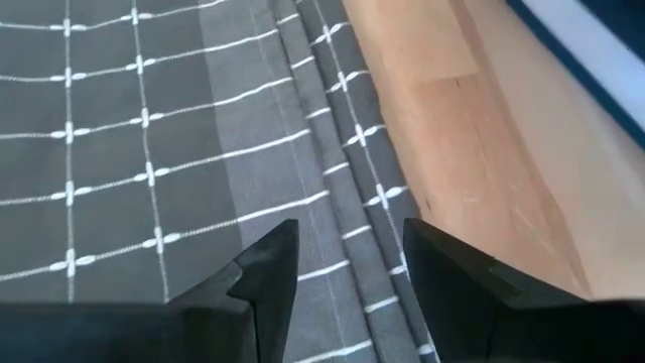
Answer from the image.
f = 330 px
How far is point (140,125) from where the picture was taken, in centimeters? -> 16.5 centimeters
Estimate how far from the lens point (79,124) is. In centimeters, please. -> 16.4 centimeters
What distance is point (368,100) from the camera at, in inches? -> 6.9 inches
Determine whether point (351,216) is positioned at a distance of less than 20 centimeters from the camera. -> Yep
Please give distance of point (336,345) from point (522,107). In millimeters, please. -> 156 millimeters
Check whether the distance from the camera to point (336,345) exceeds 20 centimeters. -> Nope
